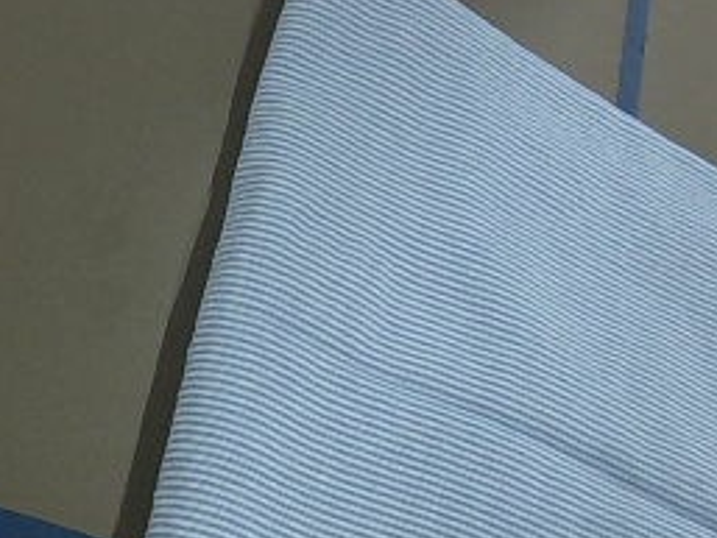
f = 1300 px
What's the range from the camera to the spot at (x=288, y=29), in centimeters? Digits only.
40.3
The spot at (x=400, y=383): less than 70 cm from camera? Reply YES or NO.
YES.
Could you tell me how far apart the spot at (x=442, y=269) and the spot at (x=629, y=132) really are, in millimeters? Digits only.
104
